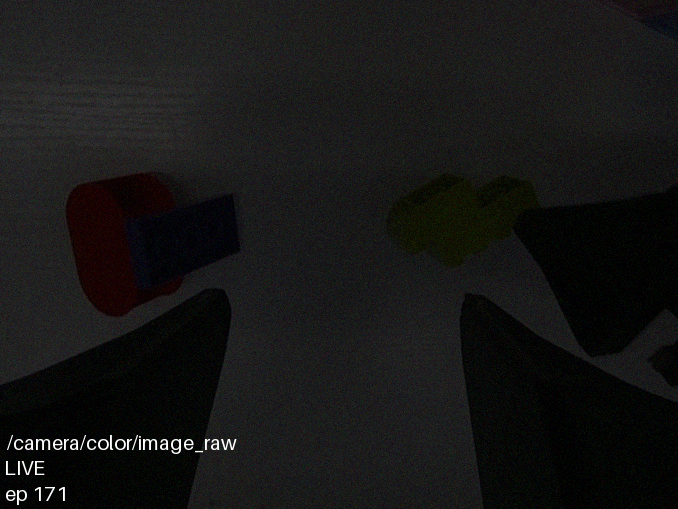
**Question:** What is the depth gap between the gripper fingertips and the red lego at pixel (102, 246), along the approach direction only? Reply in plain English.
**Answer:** The approach-axis offset between the TCP and the red lego at pixel (102, 246) is 2.7 inches.

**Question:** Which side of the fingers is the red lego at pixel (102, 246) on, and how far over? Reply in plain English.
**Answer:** Measured left/right from the fingertips, the red lego at pixel (102, 246) sits 4.3 inches to the left.

